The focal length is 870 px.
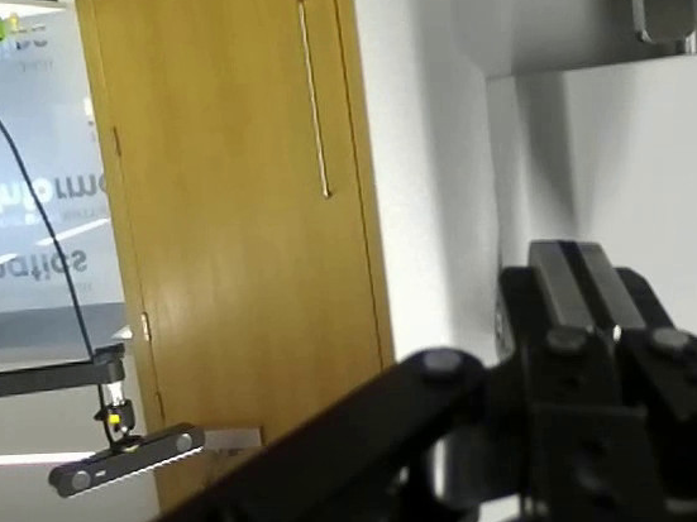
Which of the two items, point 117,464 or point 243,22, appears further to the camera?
point 243,22

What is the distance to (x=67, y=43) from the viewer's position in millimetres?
3376

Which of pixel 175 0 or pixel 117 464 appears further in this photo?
pixel 175 0

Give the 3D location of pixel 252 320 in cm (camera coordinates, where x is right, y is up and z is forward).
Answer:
(-34.9, -21.4, 324.2)

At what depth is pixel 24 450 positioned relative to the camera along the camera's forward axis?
3.970 m

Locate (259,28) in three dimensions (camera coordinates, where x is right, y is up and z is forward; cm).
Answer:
(-30.3, 80.6, 295.5)

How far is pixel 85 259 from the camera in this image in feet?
11.877

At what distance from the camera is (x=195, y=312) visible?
10.857 feet

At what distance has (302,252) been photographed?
3.112 m

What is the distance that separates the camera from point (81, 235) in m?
3.596

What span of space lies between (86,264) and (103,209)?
9.93 inches

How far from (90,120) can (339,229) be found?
115.2cm

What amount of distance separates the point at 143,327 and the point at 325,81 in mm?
1211

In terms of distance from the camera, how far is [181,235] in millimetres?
3245

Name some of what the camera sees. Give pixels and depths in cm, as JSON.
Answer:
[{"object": "boom", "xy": [33, 381], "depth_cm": 102.8}, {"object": "wooden door", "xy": [206, 54], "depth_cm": 303.8}]

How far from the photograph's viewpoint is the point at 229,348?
3.300 meters

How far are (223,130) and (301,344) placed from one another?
0.824m
